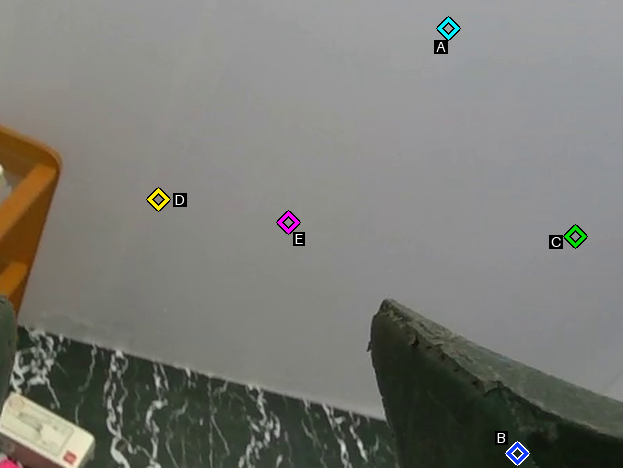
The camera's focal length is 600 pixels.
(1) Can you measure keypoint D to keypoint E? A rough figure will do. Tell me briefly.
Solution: It's about 17 centimetres.
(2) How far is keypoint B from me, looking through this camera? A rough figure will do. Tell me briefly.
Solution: Somewhere near 9 centimetres.
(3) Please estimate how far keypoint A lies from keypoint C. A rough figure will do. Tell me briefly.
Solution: Best guess: 36 centimetres.
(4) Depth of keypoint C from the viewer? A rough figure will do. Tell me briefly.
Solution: Estimated at 87 centimetres.
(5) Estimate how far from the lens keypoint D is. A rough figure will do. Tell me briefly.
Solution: 71 centimetres or so.
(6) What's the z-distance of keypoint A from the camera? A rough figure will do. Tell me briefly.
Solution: About 67 centimetres from the camera.
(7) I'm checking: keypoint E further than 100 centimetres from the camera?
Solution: no
